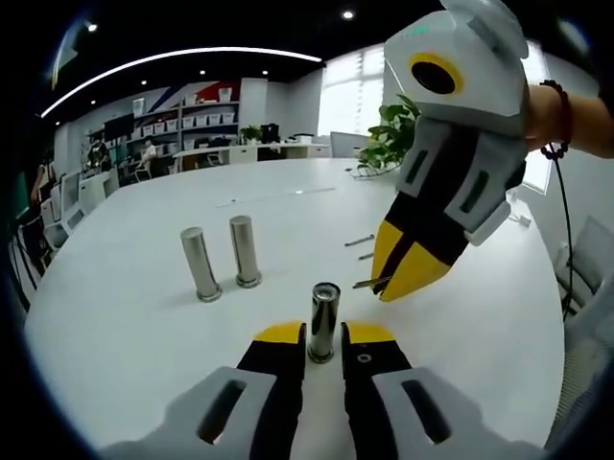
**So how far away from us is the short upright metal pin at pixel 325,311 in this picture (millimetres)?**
94mm

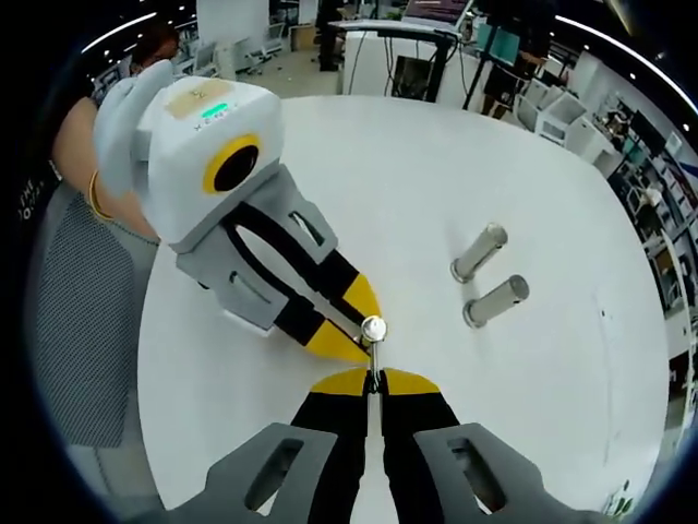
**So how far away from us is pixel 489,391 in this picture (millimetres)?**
153mm

